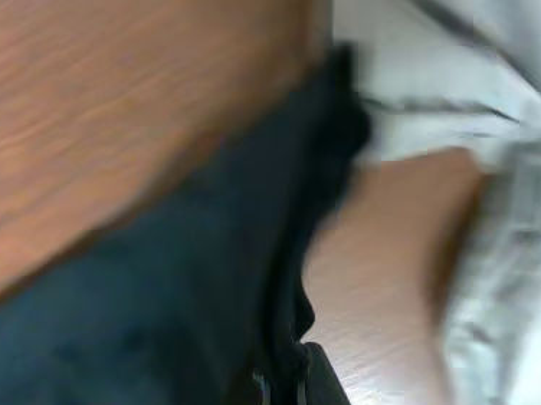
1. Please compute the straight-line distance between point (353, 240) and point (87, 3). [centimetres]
18.1 centimetres.
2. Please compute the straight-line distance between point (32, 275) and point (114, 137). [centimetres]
8.8 centimetres.
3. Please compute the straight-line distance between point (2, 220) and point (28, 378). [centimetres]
9.1 centimetres.
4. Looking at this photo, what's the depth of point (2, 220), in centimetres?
25.2 centimetres.
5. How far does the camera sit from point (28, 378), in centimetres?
26.4 centimetres.
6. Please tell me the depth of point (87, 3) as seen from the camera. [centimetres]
23.9 centimetres.
